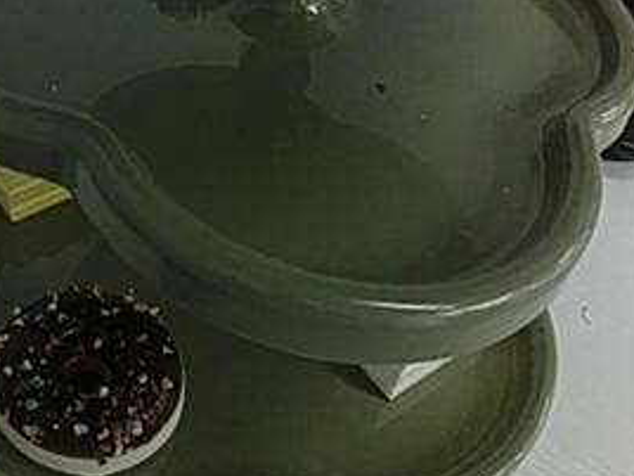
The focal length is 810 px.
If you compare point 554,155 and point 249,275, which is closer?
point 249,275

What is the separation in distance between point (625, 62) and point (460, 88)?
0.061m

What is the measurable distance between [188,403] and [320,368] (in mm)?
55

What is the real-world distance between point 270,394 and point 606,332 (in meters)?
0.159

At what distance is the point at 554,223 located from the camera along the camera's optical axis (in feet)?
0.624

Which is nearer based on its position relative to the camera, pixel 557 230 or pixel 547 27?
pixel 557 230

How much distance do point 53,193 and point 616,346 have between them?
0.849 feet

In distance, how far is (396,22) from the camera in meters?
0.245

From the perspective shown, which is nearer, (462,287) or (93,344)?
(462,287)

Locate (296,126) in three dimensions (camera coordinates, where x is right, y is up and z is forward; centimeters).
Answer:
(-0.5, 2.8, 20.5)

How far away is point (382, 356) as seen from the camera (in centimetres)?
16.8

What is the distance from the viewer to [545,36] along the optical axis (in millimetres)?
258

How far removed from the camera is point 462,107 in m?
0.226

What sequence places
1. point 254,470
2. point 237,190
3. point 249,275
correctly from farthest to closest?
point 254,470 → point 237,190 → point 249,275

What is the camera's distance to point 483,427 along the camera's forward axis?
0.307m

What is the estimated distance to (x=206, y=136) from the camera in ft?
0.635

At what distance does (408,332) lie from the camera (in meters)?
0.165

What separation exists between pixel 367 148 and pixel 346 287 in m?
0.056

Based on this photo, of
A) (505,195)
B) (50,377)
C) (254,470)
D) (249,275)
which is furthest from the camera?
(254,470)

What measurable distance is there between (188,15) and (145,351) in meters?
0.116

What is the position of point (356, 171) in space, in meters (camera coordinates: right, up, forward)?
(0.010, 0.016, 0.199)

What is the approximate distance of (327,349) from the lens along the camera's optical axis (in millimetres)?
166

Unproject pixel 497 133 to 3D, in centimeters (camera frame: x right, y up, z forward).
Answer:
(5.1, 2.8, 22.1)
